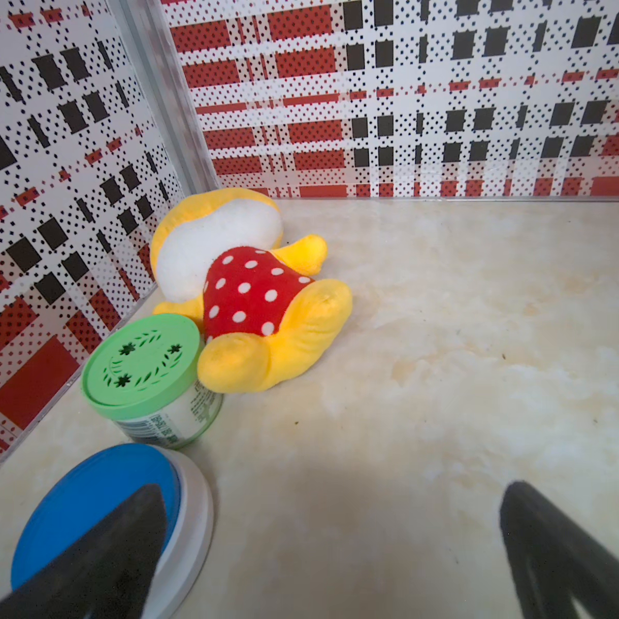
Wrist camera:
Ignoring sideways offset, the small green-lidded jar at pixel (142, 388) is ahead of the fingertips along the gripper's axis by 3.6 inches.
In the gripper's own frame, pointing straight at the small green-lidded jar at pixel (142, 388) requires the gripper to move down.
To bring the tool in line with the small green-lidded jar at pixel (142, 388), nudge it left.
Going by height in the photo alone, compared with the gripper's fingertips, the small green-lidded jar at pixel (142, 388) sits higher.
